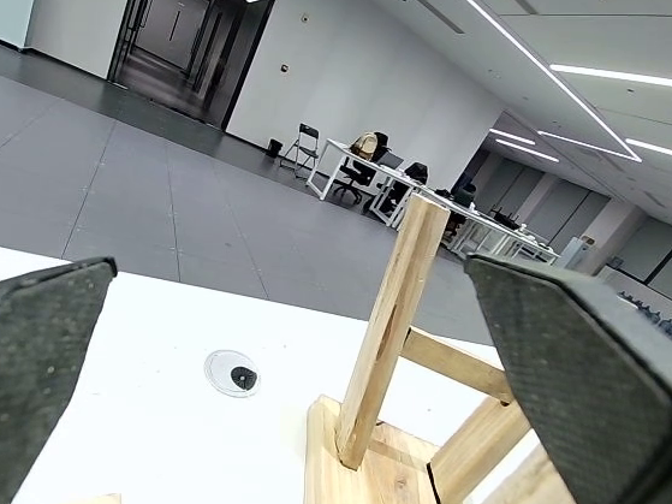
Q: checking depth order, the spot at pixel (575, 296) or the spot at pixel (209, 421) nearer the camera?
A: The spot at pixel (575, 296).
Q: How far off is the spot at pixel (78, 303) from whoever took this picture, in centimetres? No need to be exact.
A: 8 cm.
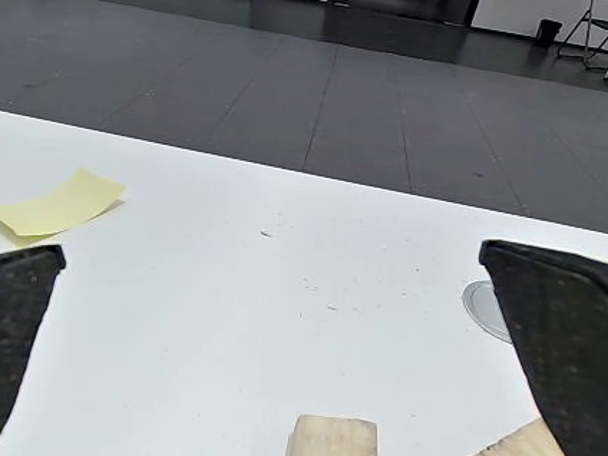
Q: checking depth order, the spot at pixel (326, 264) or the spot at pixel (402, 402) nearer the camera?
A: The spot at pixel (402, 402).
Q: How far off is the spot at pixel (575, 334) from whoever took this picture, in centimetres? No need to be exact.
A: 7 cm.
